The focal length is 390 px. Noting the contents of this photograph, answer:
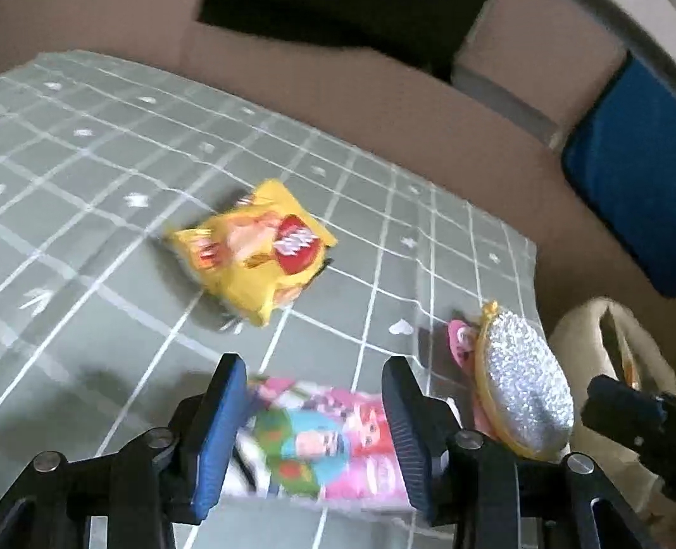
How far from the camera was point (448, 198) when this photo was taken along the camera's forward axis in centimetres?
41.5

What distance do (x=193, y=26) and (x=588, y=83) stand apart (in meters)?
0.446

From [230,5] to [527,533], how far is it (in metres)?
0.515

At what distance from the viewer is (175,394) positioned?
15.3 centimetres

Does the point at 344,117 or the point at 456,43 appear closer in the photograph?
the point at 456,43

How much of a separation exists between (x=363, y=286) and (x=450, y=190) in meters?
0.239

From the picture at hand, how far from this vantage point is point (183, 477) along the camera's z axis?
66 mm

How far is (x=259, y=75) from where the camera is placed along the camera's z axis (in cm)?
38.8

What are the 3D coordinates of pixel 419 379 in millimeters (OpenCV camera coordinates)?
(48, 61, 218)

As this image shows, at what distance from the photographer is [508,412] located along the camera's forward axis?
19.4 cm

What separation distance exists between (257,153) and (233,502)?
27.6cm

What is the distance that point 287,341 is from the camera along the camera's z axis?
0.200 metres

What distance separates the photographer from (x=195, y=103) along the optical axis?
1.139 ft

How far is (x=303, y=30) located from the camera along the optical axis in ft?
1.125

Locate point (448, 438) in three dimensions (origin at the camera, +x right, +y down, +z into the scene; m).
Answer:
(0.025, 0.037, 0.079)

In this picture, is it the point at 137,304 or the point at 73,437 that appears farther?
the point at 137,304

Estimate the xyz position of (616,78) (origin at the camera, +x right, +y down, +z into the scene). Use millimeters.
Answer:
(308, -207, 303)

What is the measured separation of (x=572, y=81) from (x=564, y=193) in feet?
0.450

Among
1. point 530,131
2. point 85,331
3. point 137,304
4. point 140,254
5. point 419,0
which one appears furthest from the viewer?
point 530,131

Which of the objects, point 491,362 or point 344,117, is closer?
point 491,362

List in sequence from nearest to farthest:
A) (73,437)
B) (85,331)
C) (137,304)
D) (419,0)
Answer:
(73,437), (85,331), (137,304), (419,0)

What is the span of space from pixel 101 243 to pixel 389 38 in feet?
1.047

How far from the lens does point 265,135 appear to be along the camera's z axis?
351mm
